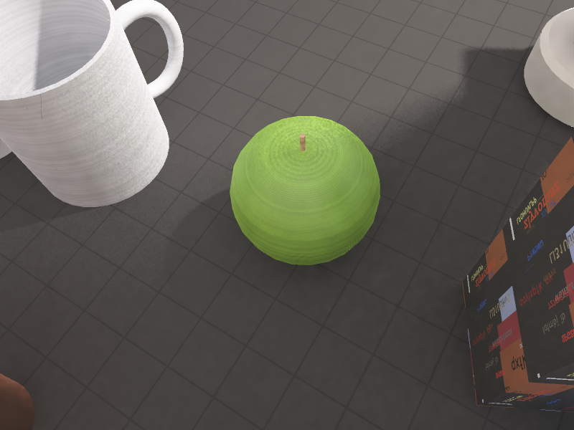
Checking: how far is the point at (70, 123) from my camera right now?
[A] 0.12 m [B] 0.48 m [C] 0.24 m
C
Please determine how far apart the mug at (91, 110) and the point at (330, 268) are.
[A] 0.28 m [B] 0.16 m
B
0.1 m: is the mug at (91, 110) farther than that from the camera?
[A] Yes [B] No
A
